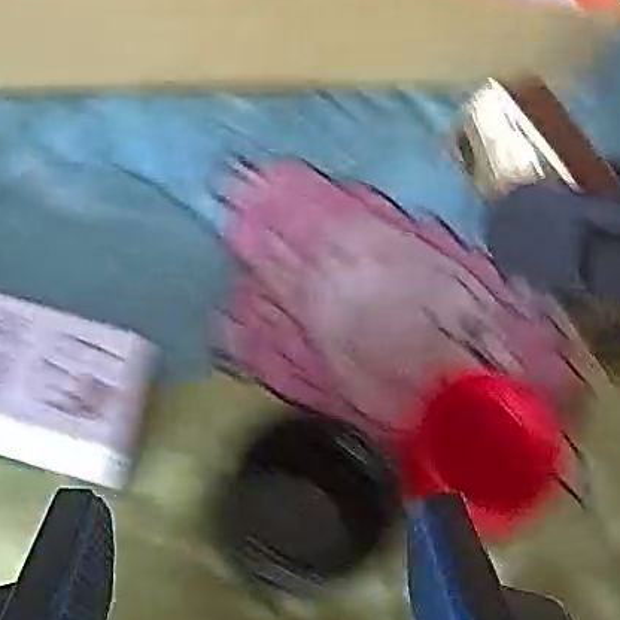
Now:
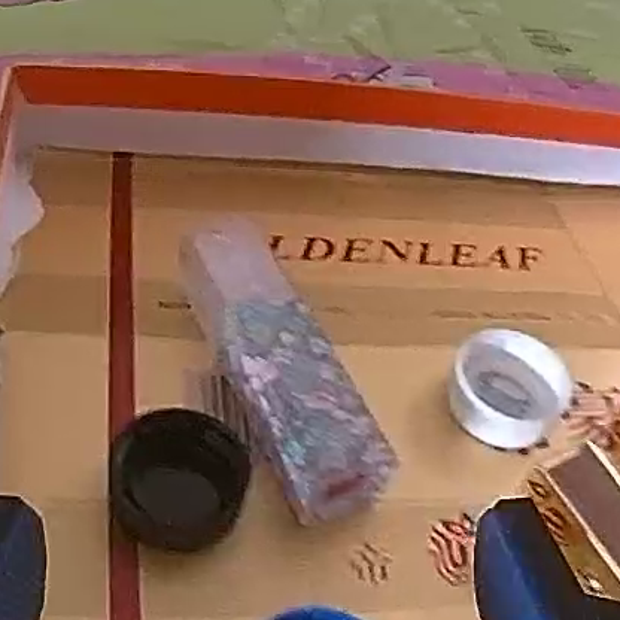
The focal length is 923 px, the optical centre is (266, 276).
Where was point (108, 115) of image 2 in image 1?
out of view
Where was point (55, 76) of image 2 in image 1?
out of view
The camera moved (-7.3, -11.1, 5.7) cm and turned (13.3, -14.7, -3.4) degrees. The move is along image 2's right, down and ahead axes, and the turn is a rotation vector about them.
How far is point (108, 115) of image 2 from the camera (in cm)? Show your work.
In image 1: out of view, so can't triangulate
Depth: about 28.3 cm
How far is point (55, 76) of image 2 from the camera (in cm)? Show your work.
In image 1: out of view, so can't triangulate
Depth: about 27.2 cm
